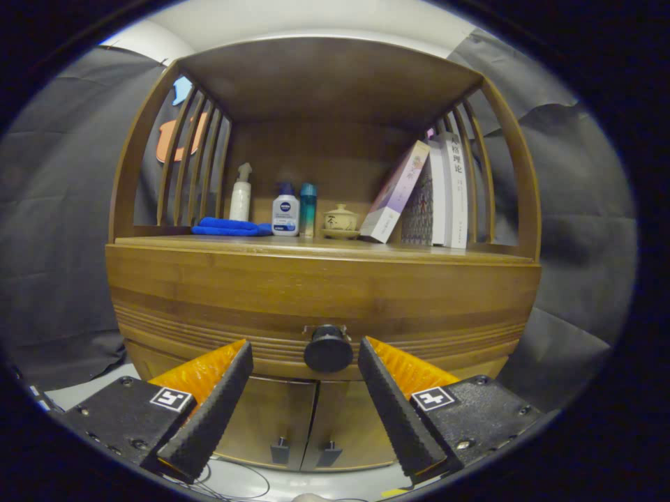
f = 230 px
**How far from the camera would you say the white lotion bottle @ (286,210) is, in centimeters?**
48 centimeters

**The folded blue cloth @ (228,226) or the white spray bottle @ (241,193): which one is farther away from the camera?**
the white spray bottle

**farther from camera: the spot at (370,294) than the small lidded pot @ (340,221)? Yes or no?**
no

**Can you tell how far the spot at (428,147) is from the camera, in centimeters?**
36 centimeters

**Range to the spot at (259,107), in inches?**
16 inches

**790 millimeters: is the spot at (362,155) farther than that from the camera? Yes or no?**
no

